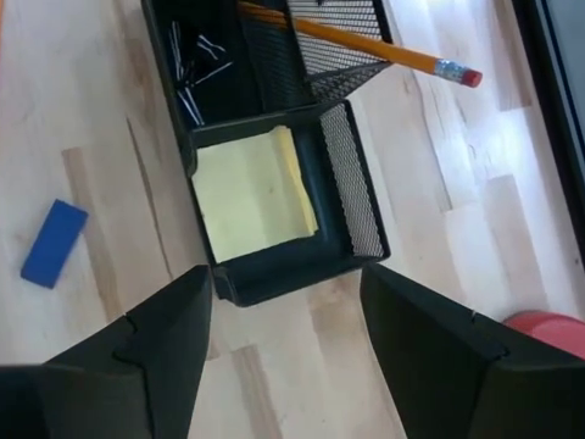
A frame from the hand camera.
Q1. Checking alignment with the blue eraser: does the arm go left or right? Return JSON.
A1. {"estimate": "left"}

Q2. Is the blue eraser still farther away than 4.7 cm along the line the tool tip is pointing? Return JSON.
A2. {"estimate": true}

